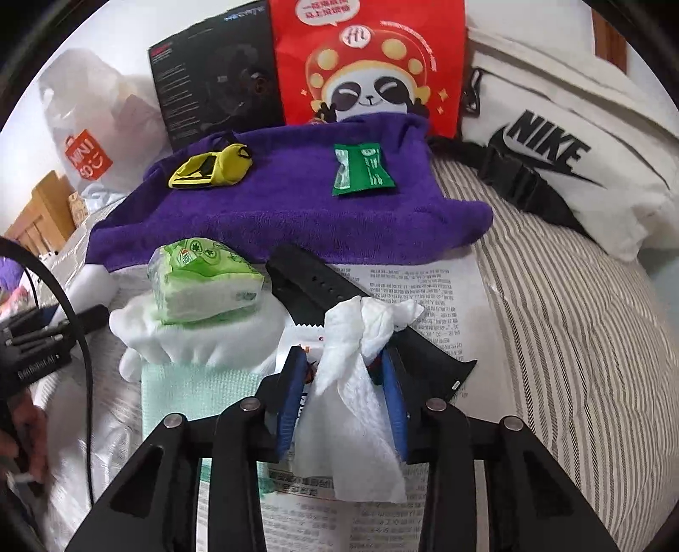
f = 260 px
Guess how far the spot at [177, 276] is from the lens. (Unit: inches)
4 in.

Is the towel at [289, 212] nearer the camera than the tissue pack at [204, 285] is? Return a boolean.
False

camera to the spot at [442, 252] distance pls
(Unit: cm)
16 cm.

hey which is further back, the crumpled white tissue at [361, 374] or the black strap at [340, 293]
The black strap.

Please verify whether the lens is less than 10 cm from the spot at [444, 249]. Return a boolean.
False

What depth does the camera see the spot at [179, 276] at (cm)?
10 cm.

